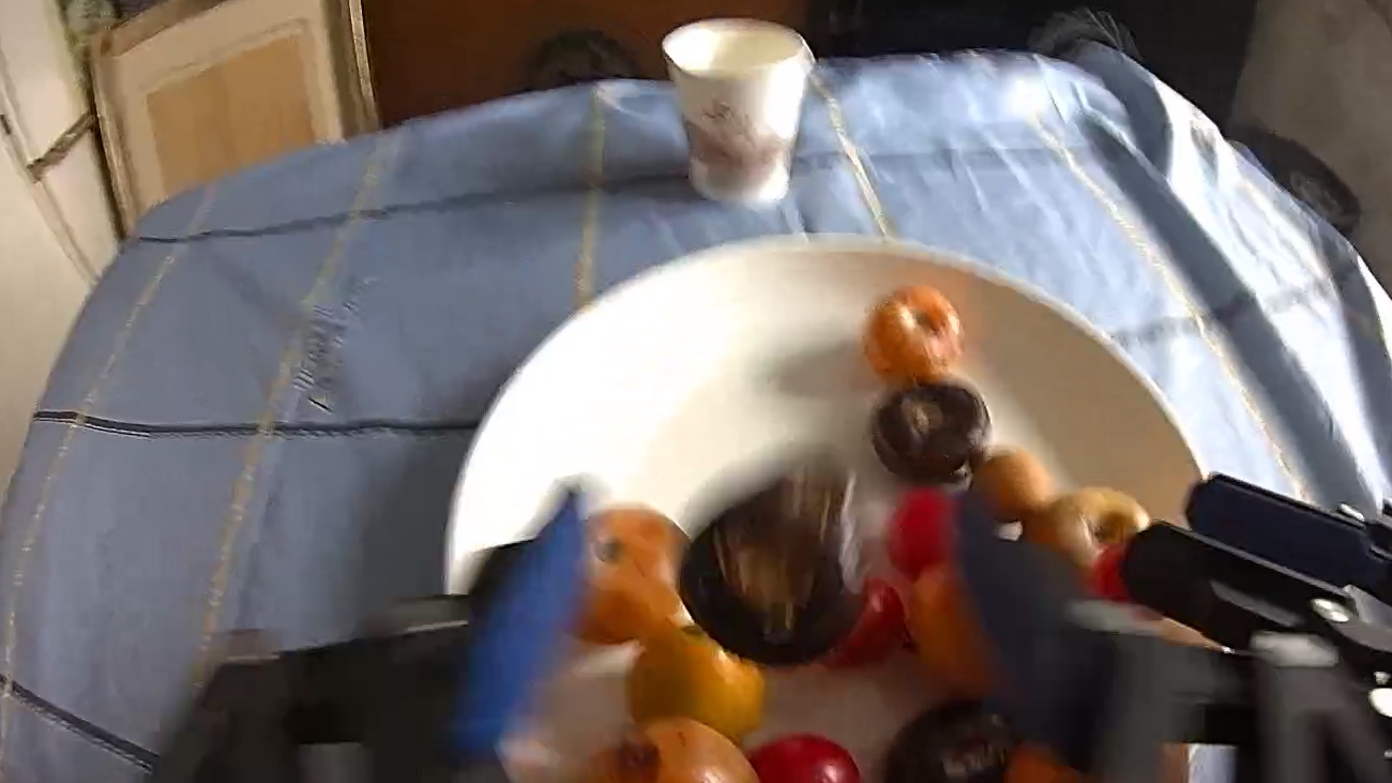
closer one (the white paper cup, the white bowl):
the white bowl
the white paper cup width, estimated:
0.065 m
viewer distance to the dark brown fruit:
0.103 m
line length the dark brown fruit @ column 776, row 582 to the white paper cup @ column 736, row 109:
0.258 m
